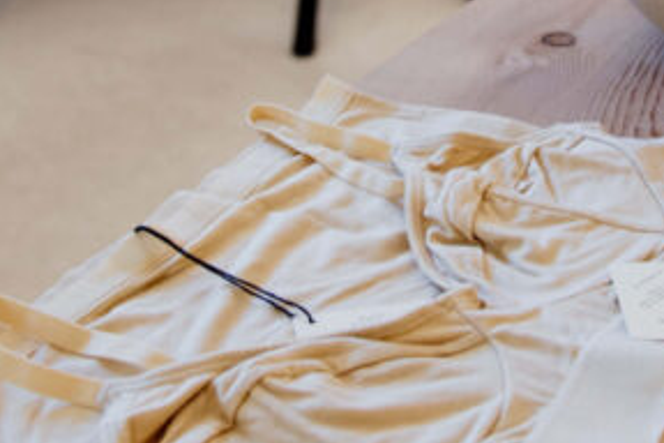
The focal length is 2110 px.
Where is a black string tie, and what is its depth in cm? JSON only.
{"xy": [229, 278], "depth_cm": 90.5}
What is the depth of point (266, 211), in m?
0.95
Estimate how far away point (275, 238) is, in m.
0.93
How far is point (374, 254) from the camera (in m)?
0.93
